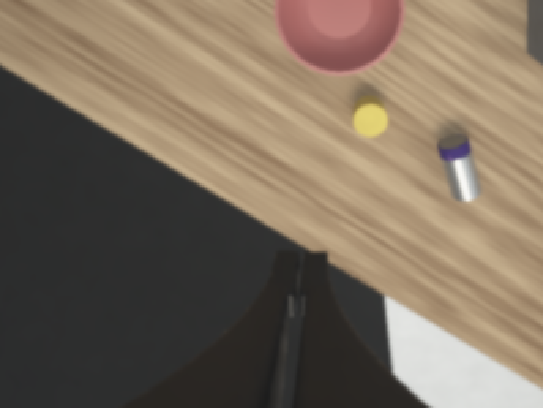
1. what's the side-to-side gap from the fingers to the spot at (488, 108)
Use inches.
Roughly 5.2 in to the right for the spot at (488, 108).
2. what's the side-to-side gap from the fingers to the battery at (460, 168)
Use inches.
Roughly 4.3 in to the right for the battery at (460, 168).
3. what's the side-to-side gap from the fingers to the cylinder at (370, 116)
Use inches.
Roughly 1.3 in to the right for the cylinder at (370, 116).
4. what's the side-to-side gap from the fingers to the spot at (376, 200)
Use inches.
Roughly 1.7 in to the right for the spot at (376, 200).
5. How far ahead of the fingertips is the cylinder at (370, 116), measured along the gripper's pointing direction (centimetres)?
Approx. 29.4 cm.
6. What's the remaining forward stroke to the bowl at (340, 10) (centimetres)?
31.5 cm from the fingertips.
